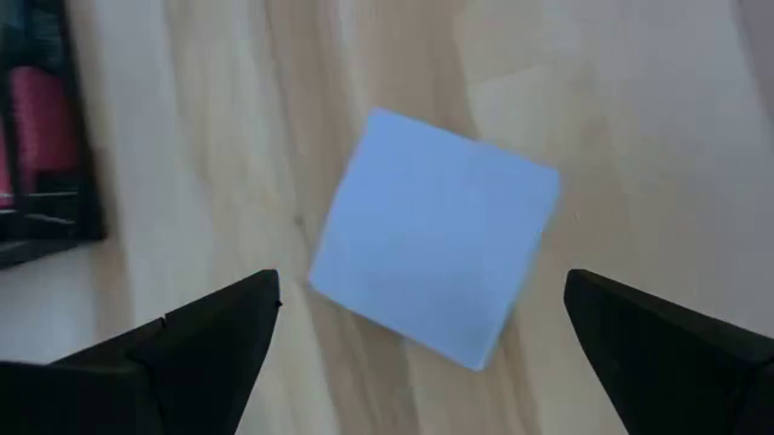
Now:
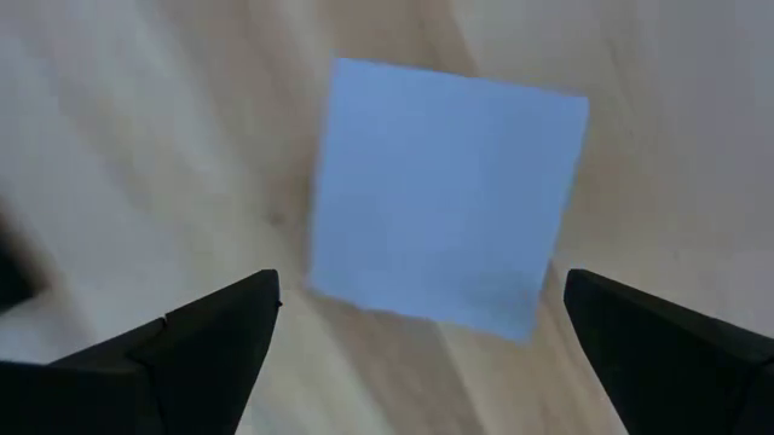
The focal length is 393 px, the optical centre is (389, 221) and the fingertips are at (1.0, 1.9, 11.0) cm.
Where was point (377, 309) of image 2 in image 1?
[357, 314]
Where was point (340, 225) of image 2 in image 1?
[347, 234]
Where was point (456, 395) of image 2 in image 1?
[407, 415]
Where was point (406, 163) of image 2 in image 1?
[409, 196]
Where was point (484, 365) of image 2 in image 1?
[438, 390]
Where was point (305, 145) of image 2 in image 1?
[338, 170]
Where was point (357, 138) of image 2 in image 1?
[376, 169]
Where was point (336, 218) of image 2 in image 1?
[345, 228]
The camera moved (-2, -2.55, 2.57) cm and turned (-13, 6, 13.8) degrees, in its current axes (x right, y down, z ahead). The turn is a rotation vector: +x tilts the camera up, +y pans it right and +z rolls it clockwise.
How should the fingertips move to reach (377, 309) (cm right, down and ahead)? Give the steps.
Same point in image 1: (357, 314)
Lens distortion: small
Without the rotation = (357, 314) rotated by (13, -6, -13.8) degrees = (329, 234)
Disparity in y = 234 - 309 = -75 px
Pixels from centre = 234 - 221 = 13 px
Depth = (focal length * move down - pixels from centre * move ahead) / disparity = (393 * (-2.55) - 13 * 2.57) / (-75) = (-1002.15 - 33.41) / (-75) = -1035.56 / (-75) = 13.8 cm
Right of the camera = (x - centre x) * depth / focal length = (377 - 389) * 13.8 / 393 = -0.4 cm
Down from the camera = (y - centre y) * depth / focal length = (309 - 221) * 13.8 / 393 = 3.1 cm
Offset = (right, down, depth) - fingertips = (-0.4, 3.1, 13.8) - (1.0, 1.9, 11.0) = (-1.4, 1.2, 2.8) cm
If I closed now, would that point be between the fingertips? no
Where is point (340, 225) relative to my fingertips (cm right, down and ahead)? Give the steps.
Same point in image 1: (347, 234)
Lens distortion: small
Without the rotation = (347, 234) rotated by (13, -6, -13.8) degrees = (298, 159)
Disparity in y = 159 - 225 = -66 px
Pixels from centre = 159 - 221 = -62 px
Depth = (focal length * move down - pixels from centre * move ahead) / disparity = (393 * (-2.55) - (-62) * 2.57) / (-66) = (-1002.15 - (-159.34)) / (-66) = -842.81 / (-66) = 12.8 cm
Right of the camera = (x - centre x) * depth / focal length = (340 - 389) * 12.8 / 393 = -1.6 cm
Down from the camera = (y - centre y) * depth / focal length = (225 - 221) * 12.8 / 393 = 0.1 cm
Offset = (right, down, depth) - fingertips = (-1.6, 0.1, 12.8) - (1.0, 1.9, 11.0) = (-2.6, -1.8, 1.8) cm
If I closed now, would that point be between the fingertips? no
